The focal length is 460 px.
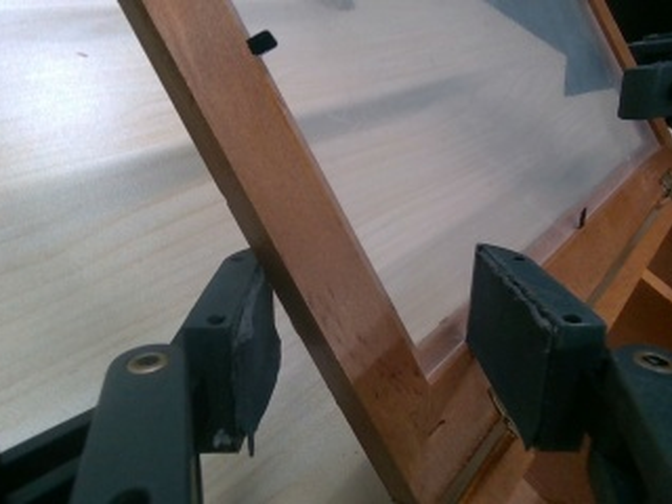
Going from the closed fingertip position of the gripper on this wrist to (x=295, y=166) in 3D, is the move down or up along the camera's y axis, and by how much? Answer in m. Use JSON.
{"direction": "up", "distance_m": 0.023}

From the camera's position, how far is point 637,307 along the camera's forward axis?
0.540ft

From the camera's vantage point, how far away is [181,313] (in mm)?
149

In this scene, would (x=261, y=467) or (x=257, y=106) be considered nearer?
(x=257, y=106)

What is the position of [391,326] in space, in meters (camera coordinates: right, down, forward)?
(0.011, 0.015, 0.091)

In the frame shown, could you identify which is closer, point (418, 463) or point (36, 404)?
point (418, 463)

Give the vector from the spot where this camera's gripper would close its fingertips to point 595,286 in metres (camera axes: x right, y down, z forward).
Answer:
(0.073, 0.005, 0.032)

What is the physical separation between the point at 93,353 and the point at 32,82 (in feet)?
0.440

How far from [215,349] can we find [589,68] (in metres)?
0.247

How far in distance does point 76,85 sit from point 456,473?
0.216 m

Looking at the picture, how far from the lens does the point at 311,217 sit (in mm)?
85

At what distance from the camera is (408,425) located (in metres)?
0.086

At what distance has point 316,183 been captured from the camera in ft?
0.289

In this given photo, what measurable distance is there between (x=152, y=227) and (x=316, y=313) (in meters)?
0.110

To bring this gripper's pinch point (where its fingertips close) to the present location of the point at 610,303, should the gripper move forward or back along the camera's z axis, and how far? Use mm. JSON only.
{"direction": "forward", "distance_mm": 21}

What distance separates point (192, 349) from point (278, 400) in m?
0.080

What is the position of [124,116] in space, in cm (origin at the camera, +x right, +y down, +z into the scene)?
(-9.4, -6.0, 19.9)

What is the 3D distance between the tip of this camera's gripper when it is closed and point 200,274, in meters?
0.075

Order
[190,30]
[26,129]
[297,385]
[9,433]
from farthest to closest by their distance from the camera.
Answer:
[26,129] > [297,385] > [9,433] > [190,30]

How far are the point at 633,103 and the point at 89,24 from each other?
0.894 ft

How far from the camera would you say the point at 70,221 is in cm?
15.6

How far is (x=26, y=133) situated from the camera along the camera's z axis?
0.174 m

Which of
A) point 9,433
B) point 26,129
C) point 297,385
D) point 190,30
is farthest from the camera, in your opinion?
point 26,129

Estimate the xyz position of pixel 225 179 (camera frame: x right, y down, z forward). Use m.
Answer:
(-0.019, -0.013, 0.080)

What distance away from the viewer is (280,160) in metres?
0.084

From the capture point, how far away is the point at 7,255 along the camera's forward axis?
0.141m

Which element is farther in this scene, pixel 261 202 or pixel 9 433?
pixel 9 433
